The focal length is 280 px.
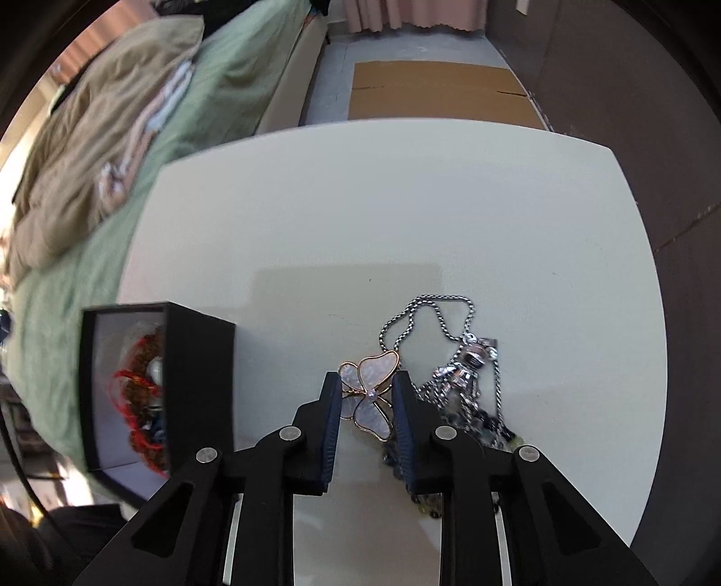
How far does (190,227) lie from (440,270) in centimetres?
18.2

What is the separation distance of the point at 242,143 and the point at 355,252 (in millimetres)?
152

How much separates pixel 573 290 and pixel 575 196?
0.231 ft

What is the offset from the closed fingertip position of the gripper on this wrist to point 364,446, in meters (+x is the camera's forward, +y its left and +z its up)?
(0.000, 0.001, -0.033)

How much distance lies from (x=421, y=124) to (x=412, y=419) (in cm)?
19.1

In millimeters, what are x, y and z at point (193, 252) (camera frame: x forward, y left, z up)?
(171, 124, 42)

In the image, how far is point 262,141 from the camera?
0.607ft

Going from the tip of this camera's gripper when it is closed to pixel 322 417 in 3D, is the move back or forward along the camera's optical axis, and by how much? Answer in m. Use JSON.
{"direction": "back", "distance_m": 0.041}

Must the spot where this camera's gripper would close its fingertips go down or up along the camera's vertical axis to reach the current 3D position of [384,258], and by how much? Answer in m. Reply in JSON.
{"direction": "up", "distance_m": 0.064}

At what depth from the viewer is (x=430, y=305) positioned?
0.460 ft

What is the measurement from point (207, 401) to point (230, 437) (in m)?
0.031

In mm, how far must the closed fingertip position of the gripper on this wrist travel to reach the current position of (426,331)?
41

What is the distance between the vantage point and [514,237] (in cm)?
14.0

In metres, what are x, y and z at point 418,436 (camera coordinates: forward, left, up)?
(0.077, -0.016, -0.038)

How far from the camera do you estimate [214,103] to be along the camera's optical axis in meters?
0.285

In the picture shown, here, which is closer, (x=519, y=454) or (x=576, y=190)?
(x=519, y=454)

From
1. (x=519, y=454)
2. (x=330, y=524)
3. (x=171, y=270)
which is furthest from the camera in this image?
(x=171, y=270)

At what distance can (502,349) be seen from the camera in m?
0.129

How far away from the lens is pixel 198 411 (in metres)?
0.113

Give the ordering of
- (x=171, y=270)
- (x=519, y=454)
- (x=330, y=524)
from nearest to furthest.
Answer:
(x=519, y=454) < (x=330, y=524) < (x=171, y=270)

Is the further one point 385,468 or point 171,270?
point 171,270

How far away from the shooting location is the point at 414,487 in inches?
2.48

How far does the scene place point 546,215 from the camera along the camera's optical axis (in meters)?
0.138

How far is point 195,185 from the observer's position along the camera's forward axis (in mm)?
187

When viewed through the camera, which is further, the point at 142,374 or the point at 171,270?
the point at 171,270

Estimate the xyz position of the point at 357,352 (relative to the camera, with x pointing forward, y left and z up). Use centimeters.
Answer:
(14.1, 0.4, -2.2)

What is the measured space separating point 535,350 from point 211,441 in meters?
0.178
